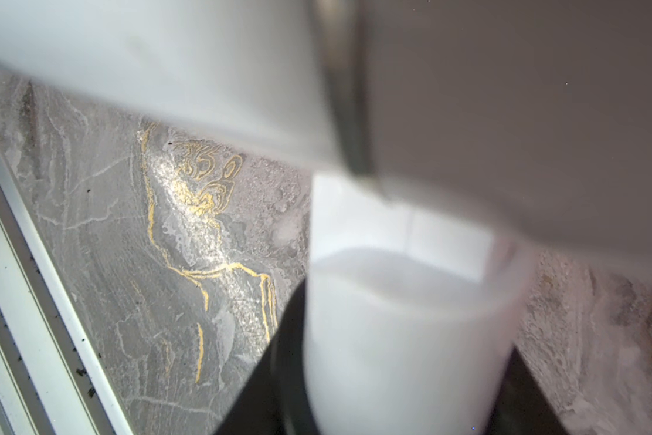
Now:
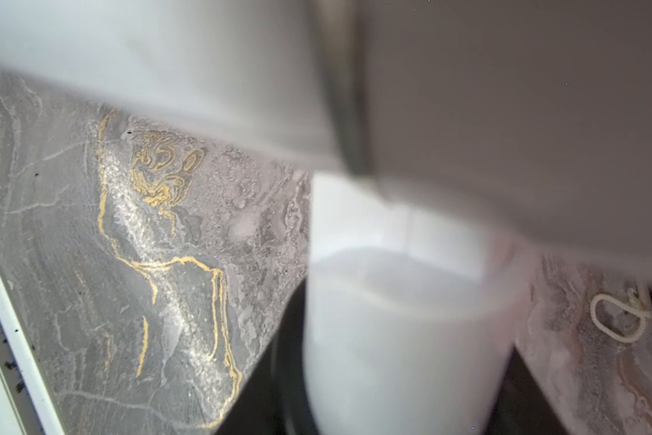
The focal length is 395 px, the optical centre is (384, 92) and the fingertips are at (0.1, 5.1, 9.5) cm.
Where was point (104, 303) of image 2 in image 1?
[160, 312]
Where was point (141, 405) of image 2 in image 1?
[202, 410]
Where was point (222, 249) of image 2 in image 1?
[267, 254]
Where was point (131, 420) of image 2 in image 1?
[194, 423]
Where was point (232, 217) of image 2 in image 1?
[275, 221]
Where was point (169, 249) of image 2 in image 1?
[217, 256]
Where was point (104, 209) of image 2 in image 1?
[152, 220]
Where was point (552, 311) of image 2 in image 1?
[617, 304]
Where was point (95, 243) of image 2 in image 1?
[147, 254]
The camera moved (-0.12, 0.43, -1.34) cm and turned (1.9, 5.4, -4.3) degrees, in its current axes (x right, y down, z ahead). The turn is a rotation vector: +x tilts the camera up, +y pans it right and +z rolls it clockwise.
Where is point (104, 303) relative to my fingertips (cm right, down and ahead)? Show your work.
Same point in image 1: (160, 312)
Lens distortion: small, but non-square pixels can throw off triangulation
Estimated depth ≈ 25.1 cm
Right of the camera ≈ -17.8 cm
Down from the camera ≈ 12.6 cm
From the fingertips = (right, down, depth) − fingertips = (-17.8, 12.6, 25.1) − (0.1, 5.1, 9.5) = (-17.9, 7.5, 15.6) cm
Between the fingers? no
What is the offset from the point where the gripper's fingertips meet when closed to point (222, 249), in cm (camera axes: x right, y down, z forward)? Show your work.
Same point in image 1: (267, 254)
Lens distortion: small
With the camera's turn undone = (267, 254) rotated by (-1.9, -5.4, 4.3) degrees = (210, 264)
Shift in y = 264 − 249 = 15 px
Pixels from centre = 264 − 92 = 172 px
Depth = (focal length × move down − pixels from centre × move ahead) / shift = (395 × 0.43 − 172 × (-1.34)) / 15 = (169.85 − (-230.48)) / 15 = 400.33 / 15 = 26.7 cm
Right of the camera ≈ -10.9 cm
Down from the camera ≈ 9.9 cm
From the fingertips = (right, down, depth) − fingertips = (-10.9, 9.9, 26.7) − (0.1, 5.1, 9.5) = (-11.0, 4.8, 17.2) cm
Between the fingers? no
